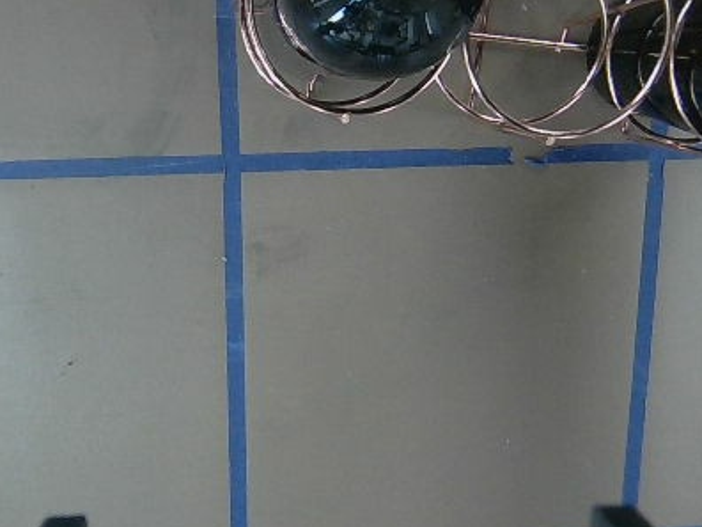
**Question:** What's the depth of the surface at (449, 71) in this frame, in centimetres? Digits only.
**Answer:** 44.1

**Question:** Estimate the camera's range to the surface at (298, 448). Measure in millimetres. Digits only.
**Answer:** 483

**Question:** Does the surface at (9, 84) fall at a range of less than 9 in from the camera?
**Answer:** no

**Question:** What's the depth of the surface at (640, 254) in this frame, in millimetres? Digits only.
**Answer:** 484

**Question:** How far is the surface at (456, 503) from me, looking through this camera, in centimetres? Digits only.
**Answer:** 50.7

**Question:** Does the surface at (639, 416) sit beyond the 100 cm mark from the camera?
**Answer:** no

